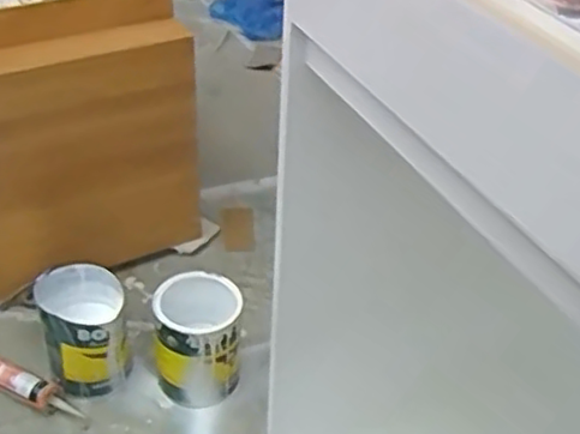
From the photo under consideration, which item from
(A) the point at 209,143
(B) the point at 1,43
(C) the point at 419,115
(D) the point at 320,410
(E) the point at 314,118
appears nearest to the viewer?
(C) the point at 419,115

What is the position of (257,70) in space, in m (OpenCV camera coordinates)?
(-0.106, -0.481, 2.520)

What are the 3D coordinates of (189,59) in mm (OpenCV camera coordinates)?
(-202, -317, 1543)

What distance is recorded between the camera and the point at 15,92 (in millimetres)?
1445

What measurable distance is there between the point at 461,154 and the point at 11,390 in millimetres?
1139

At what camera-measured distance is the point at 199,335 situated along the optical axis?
1.355 metres

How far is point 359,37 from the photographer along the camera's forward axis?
0.679m

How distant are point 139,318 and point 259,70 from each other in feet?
3.824

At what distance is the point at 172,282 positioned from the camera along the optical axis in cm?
144.1

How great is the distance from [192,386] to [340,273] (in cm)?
47.7

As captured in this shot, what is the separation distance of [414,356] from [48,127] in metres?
0.839

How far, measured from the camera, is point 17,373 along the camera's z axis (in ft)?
4.756

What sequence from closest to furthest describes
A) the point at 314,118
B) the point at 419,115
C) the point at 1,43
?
the point at 419,115 < the point at 314,118 < the point at 1,43

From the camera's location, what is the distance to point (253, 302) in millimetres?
1663

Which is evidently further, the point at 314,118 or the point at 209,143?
the point at 209,143

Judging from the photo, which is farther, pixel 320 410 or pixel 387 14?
pixel 320 410

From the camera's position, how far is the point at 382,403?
1.170 m

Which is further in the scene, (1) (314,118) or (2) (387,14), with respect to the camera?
(1) (314,118)

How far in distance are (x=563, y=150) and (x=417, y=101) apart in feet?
0.532

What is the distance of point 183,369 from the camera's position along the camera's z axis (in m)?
1.389

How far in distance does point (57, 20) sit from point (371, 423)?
91.6cm

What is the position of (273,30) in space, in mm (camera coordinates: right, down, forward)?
(-58, -641, 2646)

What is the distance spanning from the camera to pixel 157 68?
1.533m
